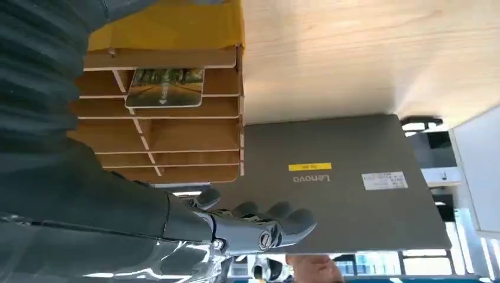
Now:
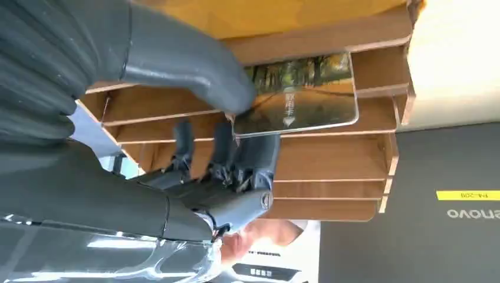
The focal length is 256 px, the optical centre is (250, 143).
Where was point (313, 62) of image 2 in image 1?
[183, 70]
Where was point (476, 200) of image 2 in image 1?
[310, 169]
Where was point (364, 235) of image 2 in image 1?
[239, 198]
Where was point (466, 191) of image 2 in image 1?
[305, 164]
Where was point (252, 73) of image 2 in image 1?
[142, 71]
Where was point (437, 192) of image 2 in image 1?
[289, 166]
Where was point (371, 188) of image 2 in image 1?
[232, 157]
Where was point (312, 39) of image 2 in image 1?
[182, 58]
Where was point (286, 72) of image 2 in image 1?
[165, 74]
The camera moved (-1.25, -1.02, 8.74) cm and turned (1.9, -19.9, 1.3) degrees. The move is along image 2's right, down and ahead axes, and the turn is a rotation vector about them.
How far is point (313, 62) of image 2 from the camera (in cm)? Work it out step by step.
In image 1: (183, 70)
Lens distortion: small
Corrected for the turn = (183, 70) rotated by (-1.9, 19.9, -1.3) degrees = (272, 82)
Shift in x = 272 - 313 = -41 px
Pixels from centre = 272 - 250 = 22 px
Depth = (focal length * move right - pixels from centre * move ahead) / shift = (256 * (-1.25) - 22 * 8.74) / (-41) = (-320 - 192.28) / (-41) = -512.28 / (-41) = 12.5 cm
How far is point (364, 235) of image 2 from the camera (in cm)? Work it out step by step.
In image 1: (239, 198)
Lens distortion: small
Corrected for the turn = (239, 198) rotated by (-1.9, 19.9, -1.3) degrees = (332, 209)
Shift in x = 332 - 364 = -32 px
Pixels from centre = 332 - 250 = 82 px
Depth = (focal length * move right - pixels from centre * move ahead) / shift = (256 * (-1.25) - 82 * 8.74) / (-32) = (-320 - 716.68) / (-32) = -1036.68 / (-32) = 32.4 cm
